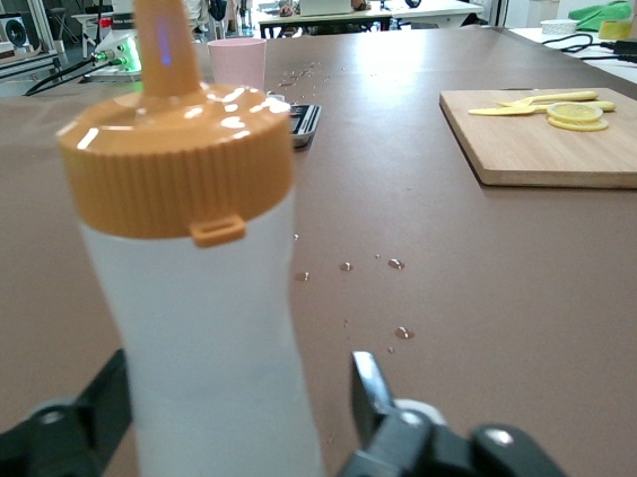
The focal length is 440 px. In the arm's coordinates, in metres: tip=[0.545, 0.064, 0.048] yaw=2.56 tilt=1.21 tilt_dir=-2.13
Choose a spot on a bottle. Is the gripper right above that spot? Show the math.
Bottle: pixel (179, 166)
Where the gripper would land: (264, 458)
Error right in the image ≈ 0.000 m
Error up in the image ≈ -0.044 m (measured parallel to the ground, though from here the point appears above the landing spot)
Image right, in the arm's axes = (cos(yaw), sin(yaw)) = (cos(2.56), sin(2.56)) = (-0.836, 0.549)
Image up, in the arm's axes = (-sin(yaw), cos(yaw)) = (-0.549, -0.836)
Move = error right × image right + error up × image up = 0.000 × (-0.836, 0.549) + (-0.044) × (-0.549, -0.836) = (0.024, 0.037) m
Goal = tip + move = (0.545, 0.064) + (0.024, 0.037) = (0.569, 0.101) m
Length of the move = √(0.024² + 0.037²) = 0.044 m
Lined up (within 0.02 m)? 0.044 ≥ 0.02, so no
